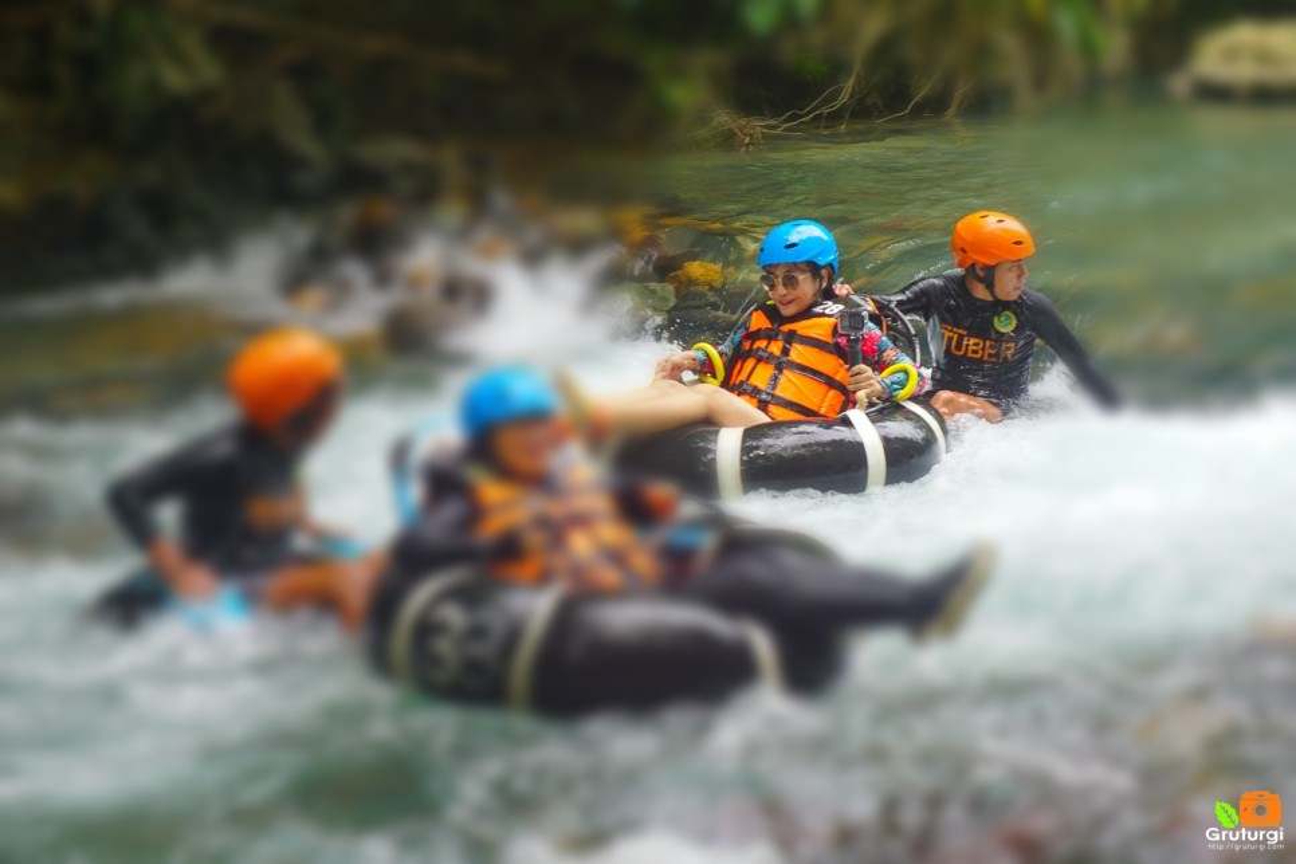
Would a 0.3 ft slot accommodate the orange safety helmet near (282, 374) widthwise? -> Nope
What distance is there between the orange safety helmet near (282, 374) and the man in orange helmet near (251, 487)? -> That's roughly 0.9 ft.
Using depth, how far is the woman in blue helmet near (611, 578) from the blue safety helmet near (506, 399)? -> 1.6 ft
